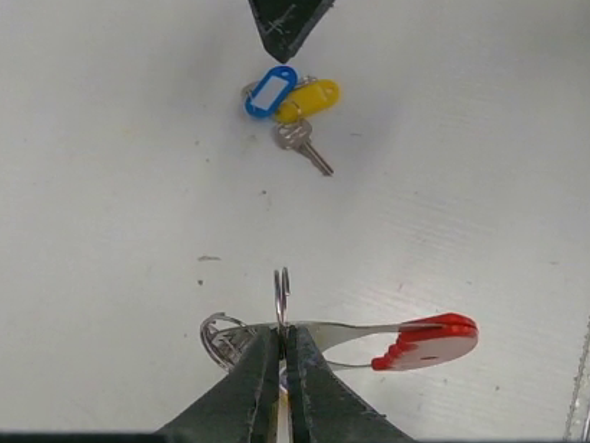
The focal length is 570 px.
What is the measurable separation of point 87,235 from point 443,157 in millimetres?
244

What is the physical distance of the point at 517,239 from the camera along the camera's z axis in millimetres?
345

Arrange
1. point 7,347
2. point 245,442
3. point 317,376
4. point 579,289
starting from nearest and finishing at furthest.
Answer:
point 245,442 → point 317,376 → point 579,289 → point 7,347

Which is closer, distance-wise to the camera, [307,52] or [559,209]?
[559,209]

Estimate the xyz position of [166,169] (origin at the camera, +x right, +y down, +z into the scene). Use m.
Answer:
(-0.089, -0.036, 0.394)

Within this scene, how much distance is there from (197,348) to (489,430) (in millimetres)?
178

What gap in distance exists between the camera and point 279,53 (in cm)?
26.8

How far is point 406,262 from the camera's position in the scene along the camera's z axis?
0.348m

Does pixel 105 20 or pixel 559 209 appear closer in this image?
pixel 559 209

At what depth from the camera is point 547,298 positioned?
13.01 inches

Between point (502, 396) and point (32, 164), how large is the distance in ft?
1.154

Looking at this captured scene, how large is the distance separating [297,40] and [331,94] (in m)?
0.140

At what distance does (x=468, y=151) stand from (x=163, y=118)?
0.211 meters

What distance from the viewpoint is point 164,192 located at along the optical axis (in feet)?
1.271

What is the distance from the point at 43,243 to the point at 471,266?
28.4 cm

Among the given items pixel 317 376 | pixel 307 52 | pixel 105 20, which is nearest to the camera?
pixel 317 376

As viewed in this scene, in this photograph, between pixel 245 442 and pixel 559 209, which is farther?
pixel 559 209

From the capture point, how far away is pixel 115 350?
1.155ft

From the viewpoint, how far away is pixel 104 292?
0.367 meters

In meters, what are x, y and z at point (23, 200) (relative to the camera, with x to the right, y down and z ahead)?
(-0.193, -0.015, 0.400)

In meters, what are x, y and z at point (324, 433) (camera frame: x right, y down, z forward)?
(0.004, 0.029, 0.076)

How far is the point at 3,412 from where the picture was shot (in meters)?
0.347

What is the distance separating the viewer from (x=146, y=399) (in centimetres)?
33.9
